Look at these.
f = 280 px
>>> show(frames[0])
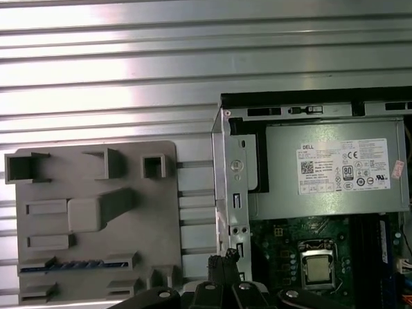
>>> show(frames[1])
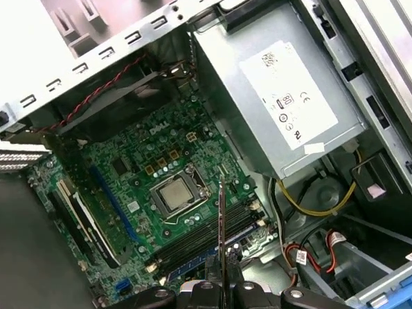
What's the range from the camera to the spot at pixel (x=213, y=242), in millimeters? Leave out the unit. 344
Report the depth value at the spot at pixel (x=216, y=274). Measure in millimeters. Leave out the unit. 133
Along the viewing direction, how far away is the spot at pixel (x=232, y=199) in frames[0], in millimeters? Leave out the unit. 209
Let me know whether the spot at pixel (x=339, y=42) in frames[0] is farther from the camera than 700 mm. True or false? False.
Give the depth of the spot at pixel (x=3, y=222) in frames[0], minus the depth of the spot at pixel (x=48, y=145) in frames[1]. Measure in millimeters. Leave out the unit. 88
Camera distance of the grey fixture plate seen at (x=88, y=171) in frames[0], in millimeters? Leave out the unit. 368
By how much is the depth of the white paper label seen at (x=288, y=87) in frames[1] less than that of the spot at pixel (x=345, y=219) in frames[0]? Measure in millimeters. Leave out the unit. 152
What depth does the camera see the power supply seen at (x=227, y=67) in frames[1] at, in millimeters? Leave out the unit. 213
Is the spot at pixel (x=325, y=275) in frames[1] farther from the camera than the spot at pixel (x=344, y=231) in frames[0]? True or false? False.
